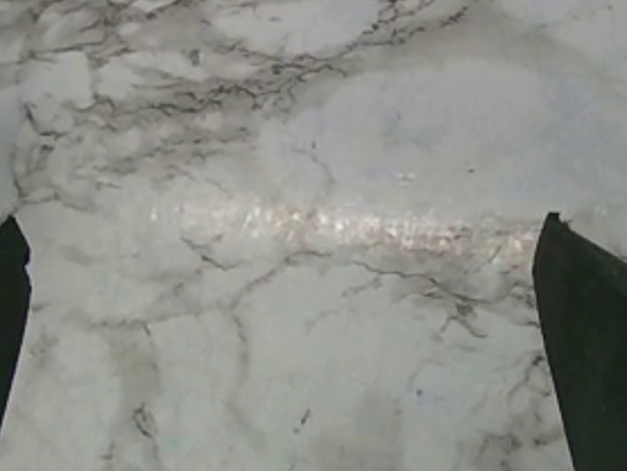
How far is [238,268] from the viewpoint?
0.355m

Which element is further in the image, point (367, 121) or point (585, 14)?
point (367, 121)

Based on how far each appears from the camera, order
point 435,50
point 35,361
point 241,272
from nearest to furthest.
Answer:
point 435,50 → point 241,272 → point 35,361

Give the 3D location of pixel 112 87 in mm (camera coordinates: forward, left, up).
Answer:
(395, 90, 67)

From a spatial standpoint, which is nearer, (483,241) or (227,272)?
(483,241)

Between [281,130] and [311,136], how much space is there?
1.4 cm

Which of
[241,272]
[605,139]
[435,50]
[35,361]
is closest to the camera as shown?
[605,139]

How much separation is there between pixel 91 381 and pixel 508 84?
0.207 meters

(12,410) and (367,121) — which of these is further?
(12,410)

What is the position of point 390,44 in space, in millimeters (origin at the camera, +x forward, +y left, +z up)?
(340, -30, 74)

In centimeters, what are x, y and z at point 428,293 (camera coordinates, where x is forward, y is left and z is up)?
(32.0, -4.1, -2.0)

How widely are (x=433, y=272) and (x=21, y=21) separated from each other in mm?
243

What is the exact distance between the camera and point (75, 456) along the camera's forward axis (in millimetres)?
374

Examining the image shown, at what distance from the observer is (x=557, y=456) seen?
295 mm

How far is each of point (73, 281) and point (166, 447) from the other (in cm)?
8.3

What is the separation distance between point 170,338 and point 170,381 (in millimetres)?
17

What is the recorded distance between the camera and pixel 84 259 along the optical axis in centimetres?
38.7

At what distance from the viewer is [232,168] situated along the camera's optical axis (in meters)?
0.362

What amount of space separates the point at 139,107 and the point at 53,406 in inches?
5.17

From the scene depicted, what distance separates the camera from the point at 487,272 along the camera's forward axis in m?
0.313

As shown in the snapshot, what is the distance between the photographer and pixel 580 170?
30.3 centimetres

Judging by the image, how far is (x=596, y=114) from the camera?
0.996ft

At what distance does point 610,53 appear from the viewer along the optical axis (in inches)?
11.97
